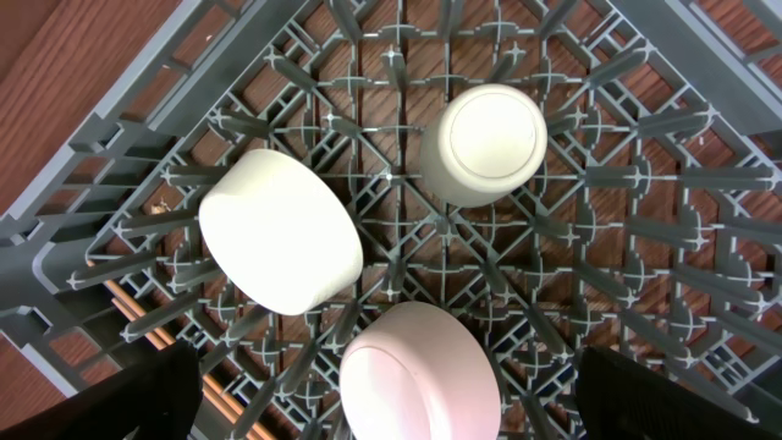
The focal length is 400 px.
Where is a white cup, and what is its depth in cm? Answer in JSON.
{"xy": [281, 236], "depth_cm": 23.4}
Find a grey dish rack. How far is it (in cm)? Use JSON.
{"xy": [486, 274], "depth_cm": 31.6}
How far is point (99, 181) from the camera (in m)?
0.304
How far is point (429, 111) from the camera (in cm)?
33.4
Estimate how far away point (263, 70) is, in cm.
33.8
